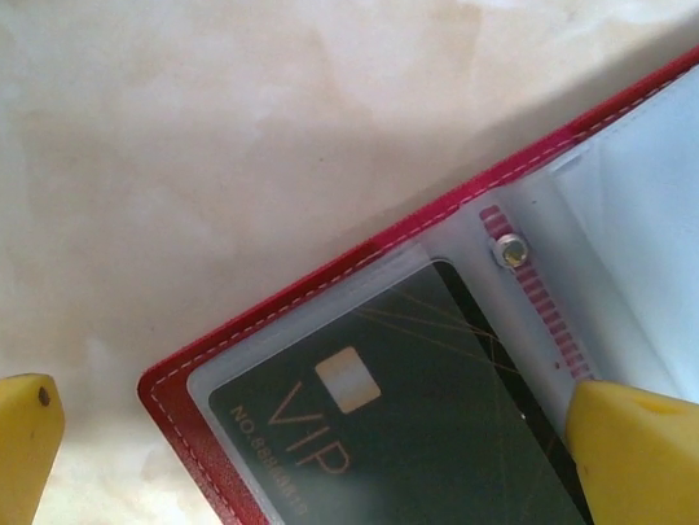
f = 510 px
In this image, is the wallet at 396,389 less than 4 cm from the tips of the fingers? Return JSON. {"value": true}
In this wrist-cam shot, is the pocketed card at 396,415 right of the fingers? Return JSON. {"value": true}
